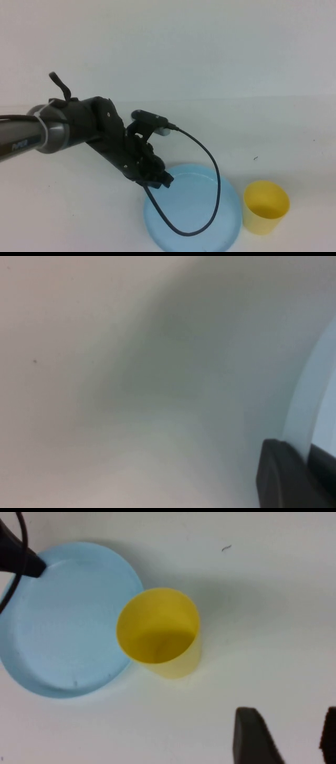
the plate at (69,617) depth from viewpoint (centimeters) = 40.6
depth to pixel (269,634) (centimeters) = 34.4
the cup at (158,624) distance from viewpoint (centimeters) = 34.2
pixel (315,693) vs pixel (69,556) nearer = pixel (315,693)
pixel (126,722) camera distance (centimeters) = 34.4
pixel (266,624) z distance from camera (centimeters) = 34.9
